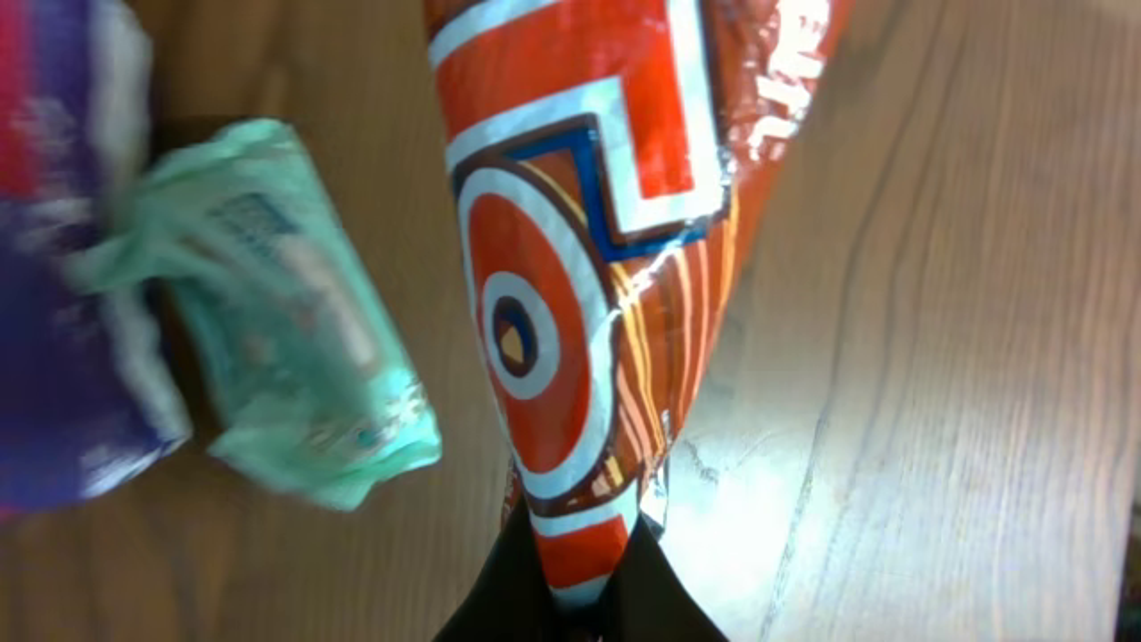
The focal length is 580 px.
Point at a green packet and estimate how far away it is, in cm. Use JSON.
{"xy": [232, 230], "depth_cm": 15.4}
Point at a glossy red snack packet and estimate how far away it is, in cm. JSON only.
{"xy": [624, 104], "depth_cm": 5.4}
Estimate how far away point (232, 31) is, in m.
0.19
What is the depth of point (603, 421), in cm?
6.2
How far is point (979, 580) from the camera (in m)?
0.29
